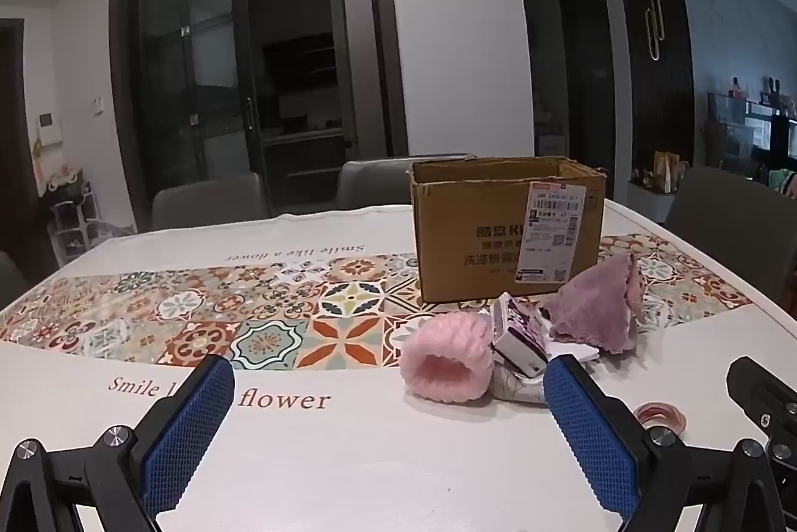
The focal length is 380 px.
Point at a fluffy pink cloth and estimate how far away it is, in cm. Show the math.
Position in the image: (445, 360)
Endpoints: (400, 357), (492, 357)
Apparent size = 492 - 400 = 92 px
Actual size ≈ 7.4 cm
Depth = focal length × actual size / apparent size = 380 × 7.4 / 92 = 30.6 cm
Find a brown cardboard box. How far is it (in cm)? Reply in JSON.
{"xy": [469, 206], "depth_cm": 40.5}
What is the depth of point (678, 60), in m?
1.941
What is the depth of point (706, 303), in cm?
35.8
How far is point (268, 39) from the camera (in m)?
3.237
